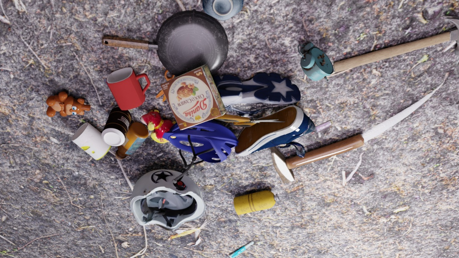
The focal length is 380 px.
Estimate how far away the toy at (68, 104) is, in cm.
120.4
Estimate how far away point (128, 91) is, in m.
1.09
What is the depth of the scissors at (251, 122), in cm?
112.5
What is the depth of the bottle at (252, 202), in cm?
144.4
